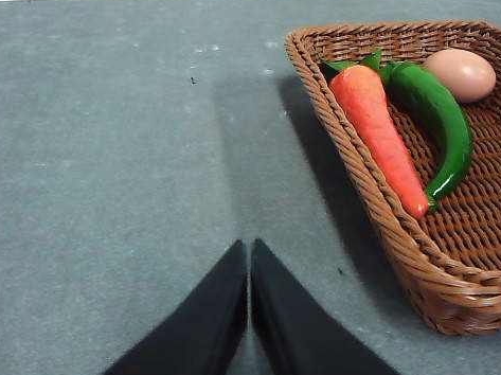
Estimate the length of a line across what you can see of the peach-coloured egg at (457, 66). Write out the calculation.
True span ≈ 5.3 cm
Edges: (442, 50), (486, 95)
Apparent span = √((486 − 442)² + (95 − 50)²) = 63 px
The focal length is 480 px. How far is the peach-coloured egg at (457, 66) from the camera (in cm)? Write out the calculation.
Depth = focal length × true span / apparent span = 480 × 5.3 / 63 = 40.4 cm
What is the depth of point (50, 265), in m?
0.28
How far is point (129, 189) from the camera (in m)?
0.34
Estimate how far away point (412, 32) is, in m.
0.44
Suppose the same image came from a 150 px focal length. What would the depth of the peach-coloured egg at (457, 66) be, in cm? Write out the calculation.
Depth = focal length × true span / apparent span = 150 × 5.3 / 63 = 12.6 cm
